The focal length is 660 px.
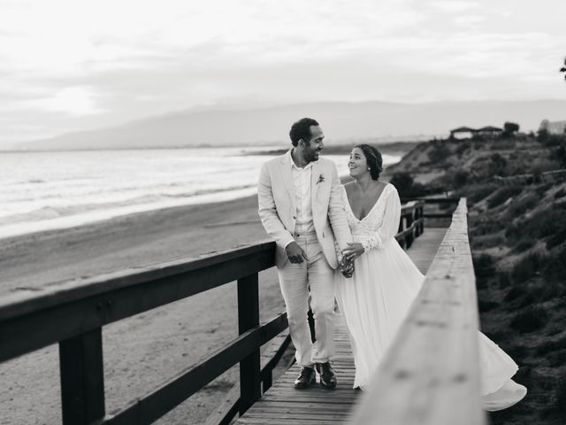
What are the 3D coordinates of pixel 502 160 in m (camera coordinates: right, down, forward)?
(12.53, -2.95, 37.81)

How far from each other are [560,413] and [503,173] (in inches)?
1093

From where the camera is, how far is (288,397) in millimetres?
4191

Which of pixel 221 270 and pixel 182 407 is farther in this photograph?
pixel 182 407

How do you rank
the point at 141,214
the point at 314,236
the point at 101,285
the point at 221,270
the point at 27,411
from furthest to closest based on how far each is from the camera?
the point at 141,214, the point at 27,411, the point at 314,236, the point at 221,270, the point at 101,285

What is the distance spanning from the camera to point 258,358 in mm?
4109

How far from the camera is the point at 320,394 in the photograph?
4270 millimetres

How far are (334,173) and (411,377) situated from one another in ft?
10.7

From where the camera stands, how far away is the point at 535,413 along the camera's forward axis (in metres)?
5.25

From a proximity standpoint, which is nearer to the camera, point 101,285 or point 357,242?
point 101,285

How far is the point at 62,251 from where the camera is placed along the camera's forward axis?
1939cm

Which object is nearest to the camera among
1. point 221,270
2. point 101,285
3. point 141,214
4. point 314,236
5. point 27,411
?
point 101,285

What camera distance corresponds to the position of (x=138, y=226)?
2514 cm

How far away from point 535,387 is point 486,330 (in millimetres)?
2073

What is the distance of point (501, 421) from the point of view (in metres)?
5.21

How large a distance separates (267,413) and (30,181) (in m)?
61.9

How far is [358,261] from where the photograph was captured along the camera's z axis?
453 centimetres

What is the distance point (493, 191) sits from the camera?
23672 millimetres

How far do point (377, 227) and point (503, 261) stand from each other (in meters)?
7.99

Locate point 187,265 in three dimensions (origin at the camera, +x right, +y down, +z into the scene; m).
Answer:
(-0.45, 0.24, 3.08)

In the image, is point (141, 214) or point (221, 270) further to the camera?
point (141, 214)

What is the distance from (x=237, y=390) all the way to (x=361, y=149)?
1.95 meters

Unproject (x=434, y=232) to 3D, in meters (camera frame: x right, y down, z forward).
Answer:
(3.53, 0.46, 15.43)
